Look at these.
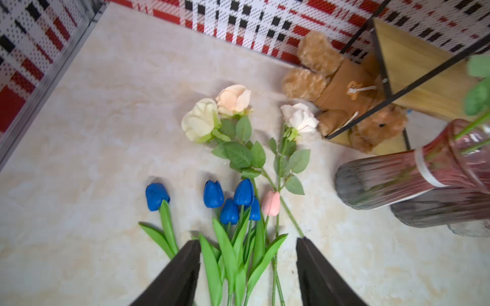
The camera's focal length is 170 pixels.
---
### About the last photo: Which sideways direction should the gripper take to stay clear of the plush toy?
left

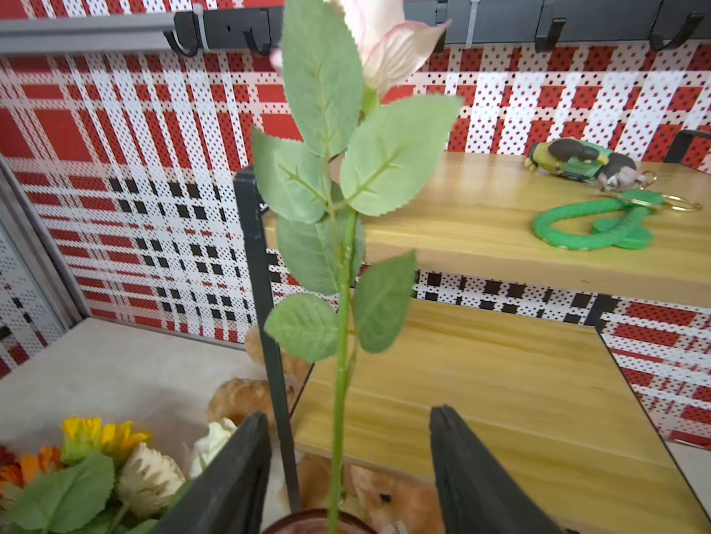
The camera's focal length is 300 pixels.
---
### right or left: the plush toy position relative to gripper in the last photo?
right

